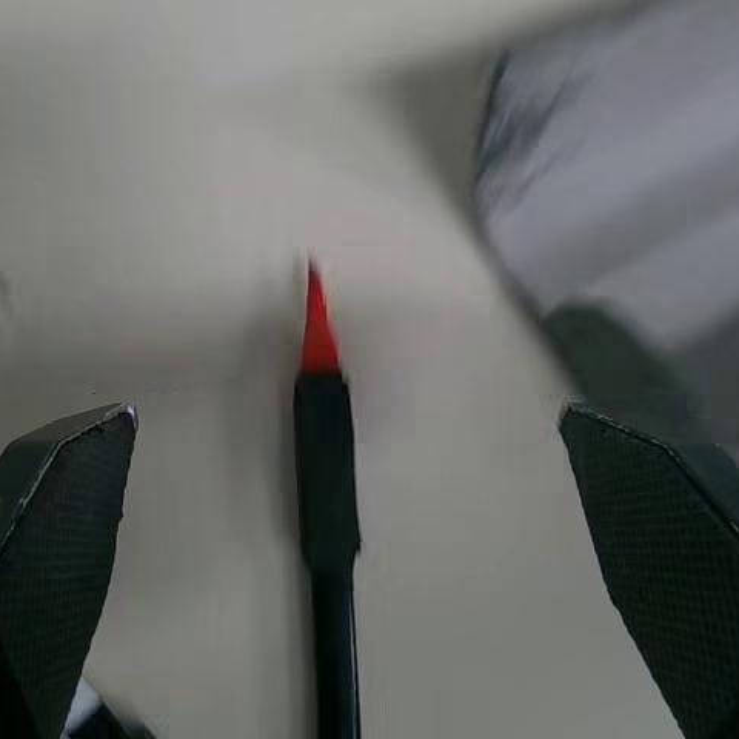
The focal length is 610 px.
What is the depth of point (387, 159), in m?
0.172
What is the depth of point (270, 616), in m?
0.140
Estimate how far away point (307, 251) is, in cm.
16.3
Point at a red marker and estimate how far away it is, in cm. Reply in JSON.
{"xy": [321, 401], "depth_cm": 14.5}
